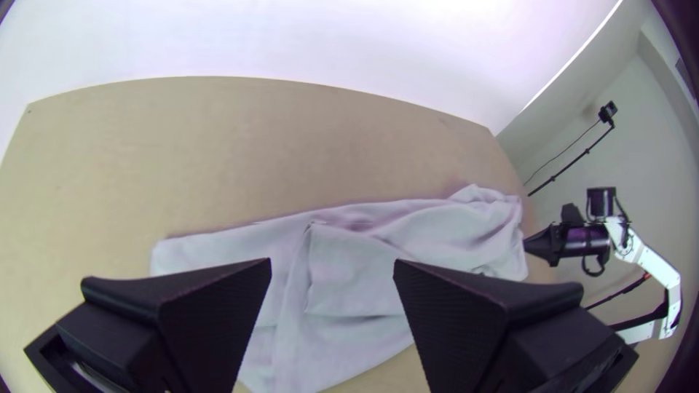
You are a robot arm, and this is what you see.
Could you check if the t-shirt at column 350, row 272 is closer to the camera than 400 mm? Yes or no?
yes
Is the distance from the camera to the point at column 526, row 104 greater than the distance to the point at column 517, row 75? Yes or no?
yes
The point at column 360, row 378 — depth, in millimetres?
The point at column 360, row 378 appears at a camera distance of 208 mm.
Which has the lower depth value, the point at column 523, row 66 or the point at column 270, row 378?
Of the two, the point at column 523, row 66 and the point at column 270, row 378, the one nearest the camera is the point at column 270, row 378.
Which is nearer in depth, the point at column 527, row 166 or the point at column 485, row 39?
Weighing the point at column 527, row 166 against the point at column 485, row 39 for camera distance, the nearer is the point at column 485, row 39.
